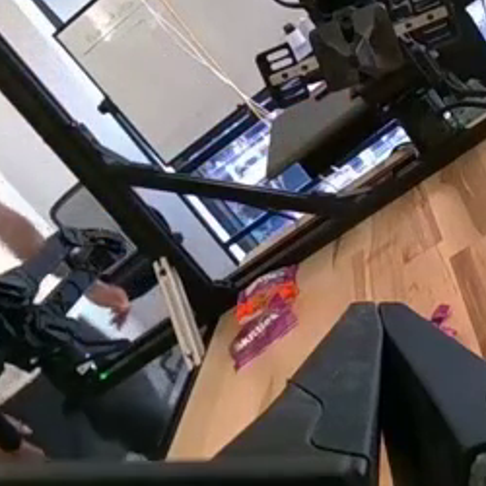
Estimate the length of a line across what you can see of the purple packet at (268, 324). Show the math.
Physical span ≈ 7.8 cm
Edge pixels: (234, 358), (288, 307)
Span in the image = √((288 - 234)² + (358 - 307)²) = 74 px
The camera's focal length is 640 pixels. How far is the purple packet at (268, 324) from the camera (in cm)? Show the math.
Distance from the camera = focal length · physical span / span in the image = 640 · 7.8 / 74 = 67.5 cm
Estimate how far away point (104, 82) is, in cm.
196.2
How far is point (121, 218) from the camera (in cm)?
78.5
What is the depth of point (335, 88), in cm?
56.8
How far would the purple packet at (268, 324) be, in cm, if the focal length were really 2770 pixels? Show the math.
Distance from the camera = focal length · physical span / span in the image = 2770 · 7.8 / 74 = 292.0 cm
